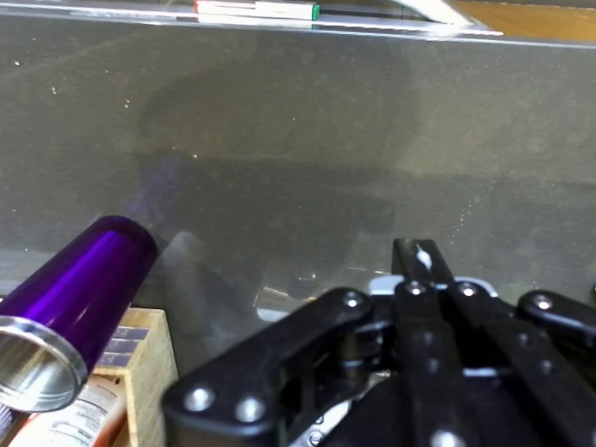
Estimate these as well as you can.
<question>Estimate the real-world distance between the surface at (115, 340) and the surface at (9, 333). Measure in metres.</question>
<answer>approximately 0.151 m</answer>
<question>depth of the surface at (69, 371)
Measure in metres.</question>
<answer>approximately 0.326 m</answer>
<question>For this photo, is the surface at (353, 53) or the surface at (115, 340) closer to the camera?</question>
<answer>the surface at (353, 53)</answer>
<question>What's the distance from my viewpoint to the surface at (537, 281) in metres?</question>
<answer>approximately 0.421 m</answer>
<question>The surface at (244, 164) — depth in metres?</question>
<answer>approximately 0.403 m</answer>
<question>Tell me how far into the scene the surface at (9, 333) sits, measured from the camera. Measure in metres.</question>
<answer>approximately 0.313 m</answer>
